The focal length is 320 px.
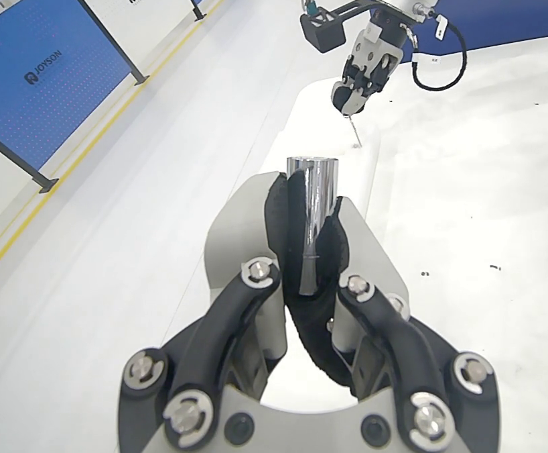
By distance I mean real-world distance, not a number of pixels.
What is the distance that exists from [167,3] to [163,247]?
3487mm

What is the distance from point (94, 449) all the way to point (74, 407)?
214 mm

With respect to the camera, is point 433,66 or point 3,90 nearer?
point 433,66

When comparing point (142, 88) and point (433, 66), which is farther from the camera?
point (142, 88)

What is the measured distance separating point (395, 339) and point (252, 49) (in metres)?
3.134

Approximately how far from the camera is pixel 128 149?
2.512 m

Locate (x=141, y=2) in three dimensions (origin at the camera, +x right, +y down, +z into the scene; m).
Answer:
(-1.452, -2.429, 3.400)

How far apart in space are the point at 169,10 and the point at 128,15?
2.119 ft

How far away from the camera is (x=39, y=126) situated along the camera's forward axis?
264.2cm

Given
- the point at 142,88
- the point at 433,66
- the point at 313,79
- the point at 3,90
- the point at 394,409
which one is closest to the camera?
the point at 394,409

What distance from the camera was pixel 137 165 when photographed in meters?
2.289

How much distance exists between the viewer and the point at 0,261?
2.290m

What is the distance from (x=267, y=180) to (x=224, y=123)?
215.8cm

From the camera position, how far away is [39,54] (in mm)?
2592

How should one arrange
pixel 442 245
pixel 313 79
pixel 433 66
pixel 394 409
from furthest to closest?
pixel 313 79 → pixel 433 66 → pixel 442 245 → pixel 394 409

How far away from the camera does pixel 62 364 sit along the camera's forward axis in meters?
1.453

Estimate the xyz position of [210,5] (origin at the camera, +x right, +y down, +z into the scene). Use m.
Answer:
(-0.895, -3.025, 4.249)

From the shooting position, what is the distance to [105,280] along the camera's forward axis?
167.8 centimetres

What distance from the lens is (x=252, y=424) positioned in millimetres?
64

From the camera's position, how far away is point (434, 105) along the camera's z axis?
22.15 inches

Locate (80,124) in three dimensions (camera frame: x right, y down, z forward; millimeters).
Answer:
(-1713, -900, 2912)

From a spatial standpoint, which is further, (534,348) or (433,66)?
(433,66)

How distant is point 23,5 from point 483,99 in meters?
3.394
